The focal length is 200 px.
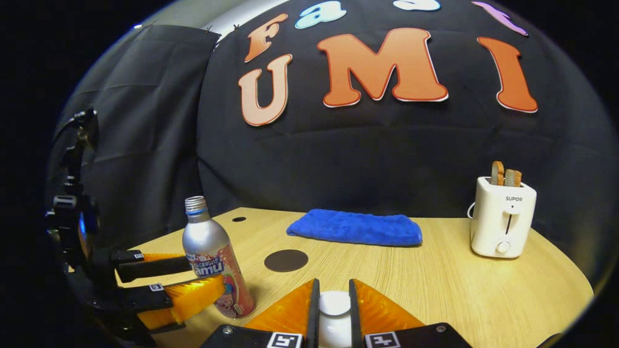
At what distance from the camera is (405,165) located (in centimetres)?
48.9

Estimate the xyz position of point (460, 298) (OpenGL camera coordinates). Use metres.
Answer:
(0.206, -0.189, -0.156)

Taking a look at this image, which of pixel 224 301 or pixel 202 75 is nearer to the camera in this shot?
pixel 224 301

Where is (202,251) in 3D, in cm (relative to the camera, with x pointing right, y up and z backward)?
(-11.4, -8.5, -16.7)

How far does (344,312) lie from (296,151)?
0.599 meters

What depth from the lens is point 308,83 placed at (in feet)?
1.965

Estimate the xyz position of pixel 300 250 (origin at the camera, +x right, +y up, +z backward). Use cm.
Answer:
(-2.2, -18.9, -40.2)

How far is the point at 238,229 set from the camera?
0.571m

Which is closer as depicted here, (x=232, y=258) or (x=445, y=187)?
(x=232, y=258)

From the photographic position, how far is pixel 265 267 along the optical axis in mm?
336

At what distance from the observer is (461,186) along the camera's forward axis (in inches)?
16.24

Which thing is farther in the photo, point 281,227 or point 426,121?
point 281,227

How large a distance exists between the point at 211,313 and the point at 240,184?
27.36 inches

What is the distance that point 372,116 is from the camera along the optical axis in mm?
511

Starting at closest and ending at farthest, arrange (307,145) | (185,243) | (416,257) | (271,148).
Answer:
(185,243)
(416,257)
(307,145)
(271,148)

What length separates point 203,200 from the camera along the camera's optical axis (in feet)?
0.638

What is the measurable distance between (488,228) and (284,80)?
77.1cm

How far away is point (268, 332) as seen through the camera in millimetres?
62

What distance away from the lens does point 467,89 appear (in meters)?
0.340

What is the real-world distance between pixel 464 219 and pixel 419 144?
28.2 cm

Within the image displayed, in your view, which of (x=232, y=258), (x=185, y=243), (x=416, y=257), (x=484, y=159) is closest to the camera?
(x=185, y=243)

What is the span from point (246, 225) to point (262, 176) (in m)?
0.240

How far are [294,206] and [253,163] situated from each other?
25.8 cm
